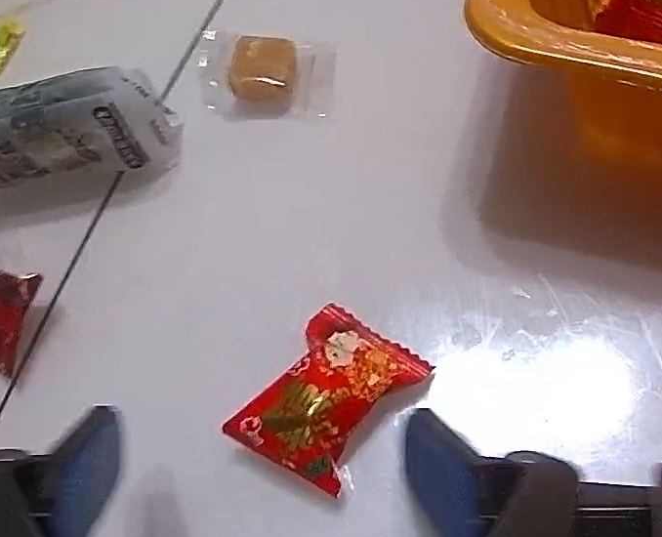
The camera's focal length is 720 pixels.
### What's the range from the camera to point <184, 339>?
21 cm.

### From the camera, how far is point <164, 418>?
20 cm.

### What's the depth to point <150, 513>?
19 cm.

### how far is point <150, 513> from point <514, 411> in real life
10 cm.

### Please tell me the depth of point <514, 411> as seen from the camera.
18 cm.

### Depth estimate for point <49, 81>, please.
21 cm.

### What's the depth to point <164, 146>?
23 cm.

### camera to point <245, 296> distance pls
21 cm.

